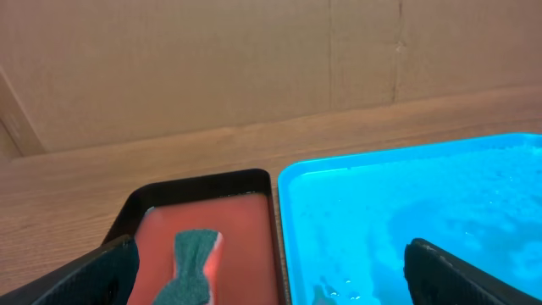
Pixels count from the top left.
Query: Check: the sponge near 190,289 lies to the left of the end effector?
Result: yes
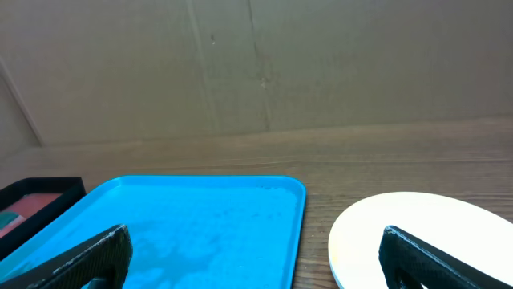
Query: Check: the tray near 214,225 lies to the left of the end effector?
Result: yes
